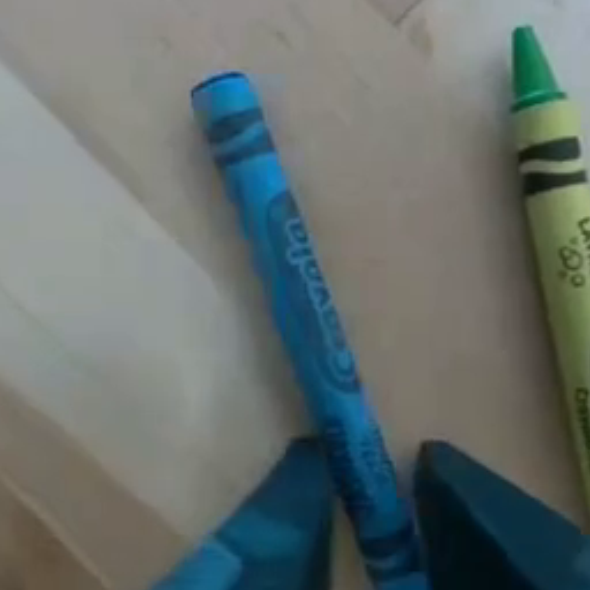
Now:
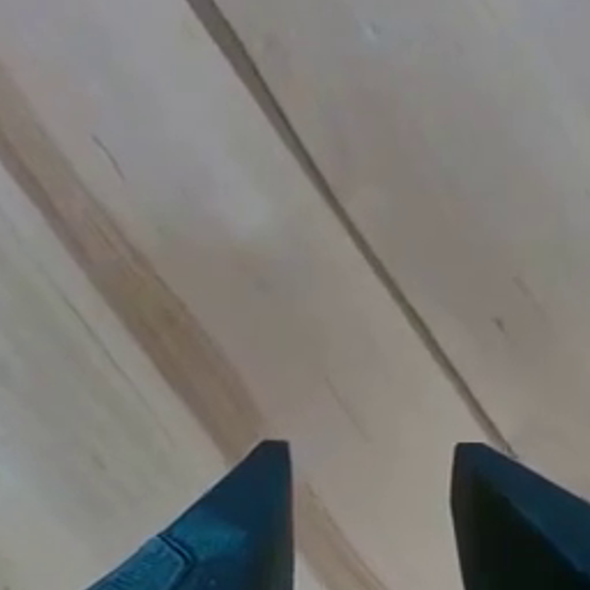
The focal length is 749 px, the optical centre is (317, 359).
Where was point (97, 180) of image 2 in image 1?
out of view
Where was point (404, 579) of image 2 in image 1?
out of view
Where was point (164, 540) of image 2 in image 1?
on the gripper
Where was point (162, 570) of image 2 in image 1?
on the gripper
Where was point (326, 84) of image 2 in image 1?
out of view
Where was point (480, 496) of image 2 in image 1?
on the gripper
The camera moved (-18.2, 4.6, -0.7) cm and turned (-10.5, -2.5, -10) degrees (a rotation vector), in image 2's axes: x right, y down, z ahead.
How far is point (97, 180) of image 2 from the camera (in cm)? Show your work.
Same point in image 1: out of view, so can't triangulate
Estimated depth ≈ 13.4 cm
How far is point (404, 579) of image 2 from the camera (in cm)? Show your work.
Same point in image 1: out of view, so can't triangulate
Estimated depth ≈ 14.9 cm
